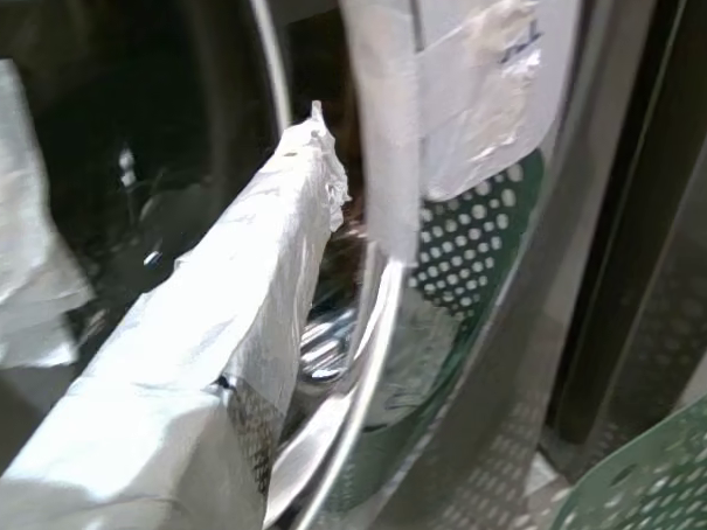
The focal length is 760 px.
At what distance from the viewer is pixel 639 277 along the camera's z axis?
33.8cm

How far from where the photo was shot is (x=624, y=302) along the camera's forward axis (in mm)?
356

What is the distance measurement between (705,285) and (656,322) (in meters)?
0.032

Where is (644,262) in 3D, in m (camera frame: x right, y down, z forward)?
(0.132, -0.001, 0.328)

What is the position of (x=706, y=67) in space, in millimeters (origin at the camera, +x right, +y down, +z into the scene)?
(123, -70, 244)

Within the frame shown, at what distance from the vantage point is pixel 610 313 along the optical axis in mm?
365

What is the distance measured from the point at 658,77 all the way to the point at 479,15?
14.2 cm

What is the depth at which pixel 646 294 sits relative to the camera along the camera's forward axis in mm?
348

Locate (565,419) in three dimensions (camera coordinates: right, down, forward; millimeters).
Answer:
(128, 94, 451)

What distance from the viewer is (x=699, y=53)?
0.788 feet

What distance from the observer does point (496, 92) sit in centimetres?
15.9

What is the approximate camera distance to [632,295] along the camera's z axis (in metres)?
0.350

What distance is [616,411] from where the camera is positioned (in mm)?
441

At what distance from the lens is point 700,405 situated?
0.355 m
